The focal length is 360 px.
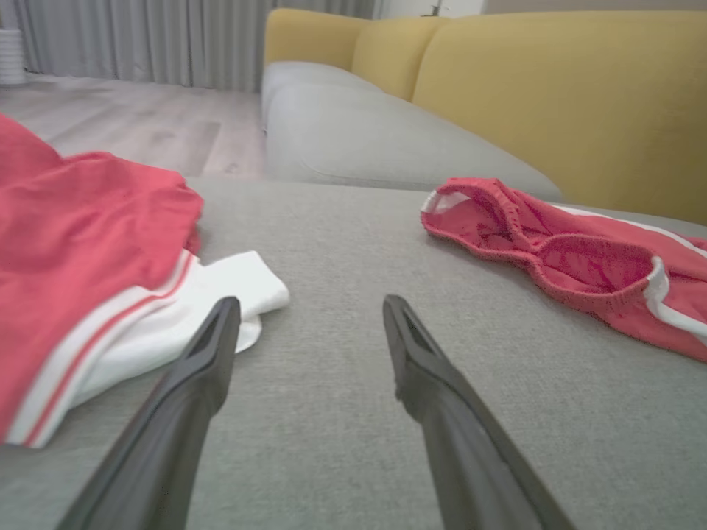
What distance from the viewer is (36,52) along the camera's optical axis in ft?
9.178

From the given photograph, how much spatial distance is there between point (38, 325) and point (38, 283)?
0.032m

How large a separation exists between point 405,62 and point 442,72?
1.252 ft

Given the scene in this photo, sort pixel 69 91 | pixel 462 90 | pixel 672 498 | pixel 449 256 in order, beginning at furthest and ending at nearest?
1. pixel 69 91
2. pixel 462 90
3. pixel 449 256
4. pixel 672 498

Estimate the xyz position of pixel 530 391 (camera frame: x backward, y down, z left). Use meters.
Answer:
(-0.208, 0.071, -0.099)

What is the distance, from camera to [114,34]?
291.3 cm

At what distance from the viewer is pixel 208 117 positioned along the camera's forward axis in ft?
7.480

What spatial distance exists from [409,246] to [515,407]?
0.506 ft

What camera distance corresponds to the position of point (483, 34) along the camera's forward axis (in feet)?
3.842

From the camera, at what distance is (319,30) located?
98.34 inches

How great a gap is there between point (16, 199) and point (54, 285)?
6.4 cm

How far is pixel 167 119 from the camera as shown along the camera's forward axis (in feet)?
6.864

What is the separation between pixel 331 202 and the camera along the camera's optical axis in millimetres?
381

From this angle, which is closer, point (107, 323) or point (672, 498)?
point (107, 323)

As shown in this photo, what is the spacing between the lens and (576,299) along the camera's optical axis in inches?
10.38

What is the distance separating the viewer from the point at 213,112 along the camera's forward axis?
7.904 feet

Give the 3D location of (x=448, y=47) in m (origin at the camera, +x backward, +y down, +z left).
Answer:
(-1.365, -0.790, -0.343)

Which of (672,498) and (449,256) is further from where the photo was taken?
(449,256)

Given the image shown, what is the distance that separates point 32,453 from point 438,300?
0.237 m

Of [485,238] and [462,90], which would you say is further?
[462,90]

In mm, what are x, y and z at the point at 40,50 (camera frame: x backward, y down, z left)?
(-2802, -1893, 2713)

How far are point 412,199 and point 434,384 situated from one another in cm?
36.4

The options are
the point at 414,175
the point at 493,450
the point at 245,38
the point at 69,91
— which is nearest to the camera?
the point at 493,450
